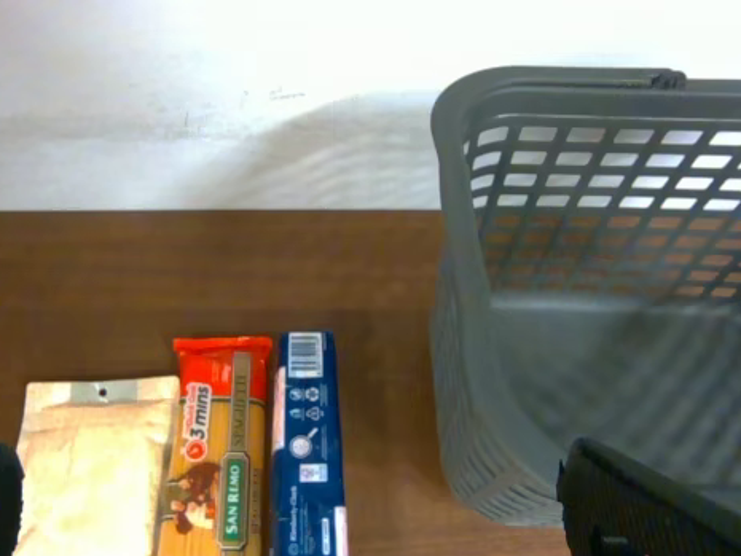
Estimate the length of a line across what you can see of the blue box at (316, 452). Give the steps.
Real span ~ 5.7 cm
Endpoints: (273, 452), (341, 452)
Span in pixels = 341 - 273 = 68 px
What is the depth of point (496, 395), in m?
0.24
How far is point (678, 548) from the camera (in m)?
0.07
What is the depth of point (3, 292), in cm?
60.5
